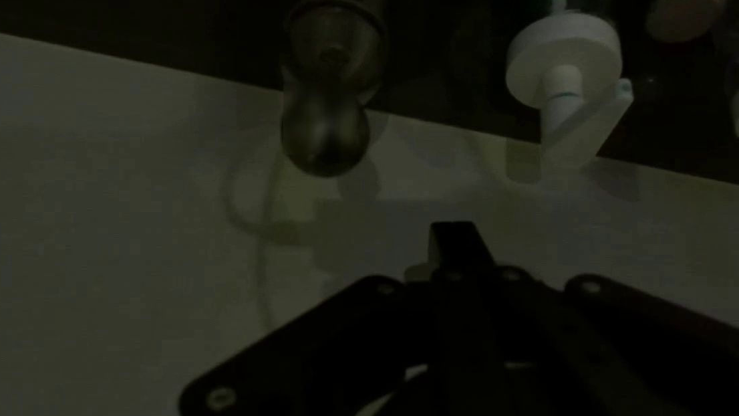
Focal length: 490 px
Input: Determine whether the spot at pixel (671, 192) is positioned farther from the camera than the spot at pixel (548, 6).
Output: Yes
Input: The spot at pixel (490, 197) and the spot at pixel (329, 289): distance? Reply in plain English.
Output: The segment joining the spot at pixel (490, 197) and the spot at pixel (329, 289) has a length of 124 mm.
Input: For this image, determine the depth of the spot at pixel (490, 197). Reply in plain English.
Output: From the lens, the spot at pixel (490, 197) is about 330 mm away.
